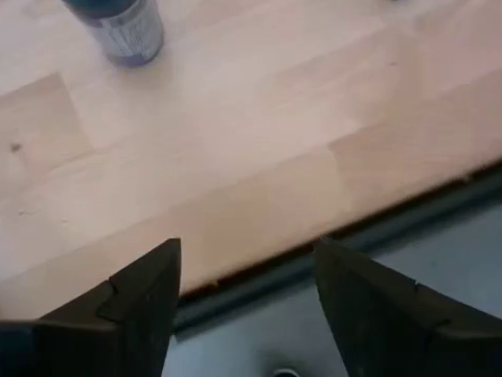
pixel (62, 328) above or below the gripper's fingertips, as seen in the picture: Below
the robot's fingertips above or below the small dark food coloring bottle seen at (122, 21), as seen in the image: Below
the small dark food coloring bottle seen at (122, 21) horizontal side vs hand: Left
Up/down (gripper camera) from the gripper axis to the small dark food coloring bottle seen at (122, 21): Up
